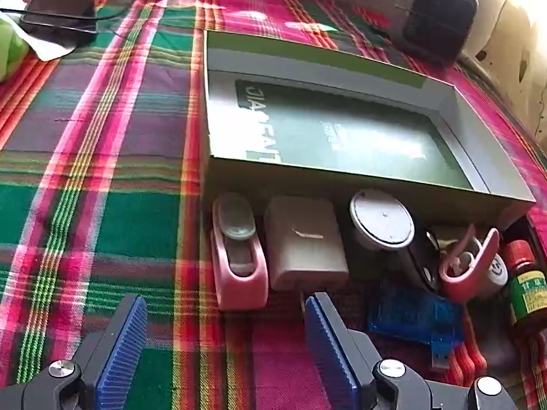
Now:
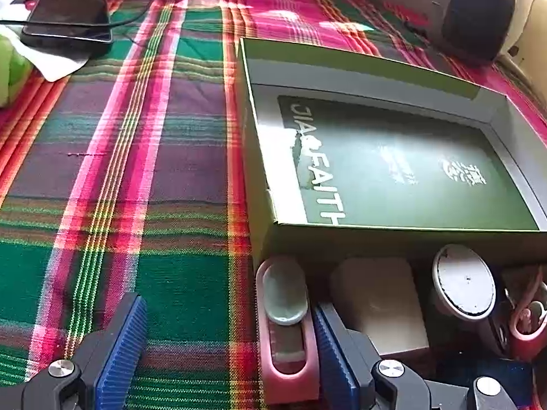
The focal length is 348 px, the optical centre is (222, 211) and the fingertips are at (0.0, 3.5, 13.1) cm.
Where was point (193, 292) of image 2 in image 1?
[148, 220]
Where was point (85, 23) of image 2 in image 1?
[74, 15]
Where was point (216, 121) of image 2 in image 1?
[180, 97]
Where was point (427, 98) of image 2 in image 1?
[377, 87]
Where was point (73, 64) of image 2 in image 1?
[63, 49]
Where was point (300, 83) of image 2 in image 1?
[257, 71]
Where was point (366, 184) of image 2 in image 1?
[304, 148]
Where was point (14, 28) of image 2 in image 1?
[13, 16]
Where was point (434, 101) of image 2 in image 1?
[384, 89]
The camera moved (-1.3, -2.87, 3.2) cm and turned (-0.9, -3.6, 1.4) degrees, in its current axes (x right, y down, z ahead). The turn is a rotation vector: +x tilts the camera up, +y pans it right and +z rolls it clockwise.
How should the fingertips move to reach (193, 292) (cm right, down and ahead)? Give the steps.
In image 1: (148, 220)
Lens distortion: small
Without the rotation = (148, 220) rotated by (0.9, 3.6, -1.4) degrees = (171, 216)
Shift in y = 216 - 292 = -76 px
Pixels from centre = 216 - 211 = 5 px
Depth = (focal length * move down - pixels from centre * move ahead) / shift = (348 * (-2.87) - 5 * 3.2) / (-76) = (-998.76 - 16) / (-76) = -1014.76 / (-76) = 13.4 cm
Right of the camera = (x - centre x) * depth / focal length = (193 - 222) * 13.4 / 348 = -1.1 cm
Down from the camera = (y - centre y) * depth / focal length = (292 - 211) * 13.4 / 348 = 3.1 cm
Offset = (right, down, depth) - fingertips = (-1.1, 3.1, 13.4) - (0.0, 3.5, 13.1) = (-1.1, -0.4, 0.3) cm
Between the fingers? yes
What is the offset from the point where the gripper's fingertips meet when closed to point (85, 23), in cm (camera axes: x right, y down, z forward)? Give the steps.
In image 1: (74, 15)
Lens distortion: too large to triangulate
Depth by eye ≈ 23.5 cm
Right of the camera ≈ -11.1 cm
Down from the camera ≈ -15.1 cm
Offset = (right, down, depth) - fingertips = (-11.1, -15.1, 23.5) - (0.0, 3.5, 13.1) = (-11.1, -18.6, 10.4) cm
Between the fingers? no
